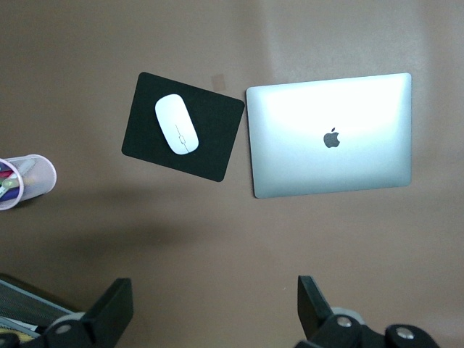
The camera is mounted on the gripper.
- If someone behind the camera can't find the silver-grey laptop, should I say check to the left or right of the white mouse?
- Right
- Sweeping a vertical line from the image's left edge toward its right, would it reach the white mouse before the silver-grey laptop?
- Yes
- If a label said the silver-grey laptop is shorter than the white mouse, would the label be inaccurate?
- Yes
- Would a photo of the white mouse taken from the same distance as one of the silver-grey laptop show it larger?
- No
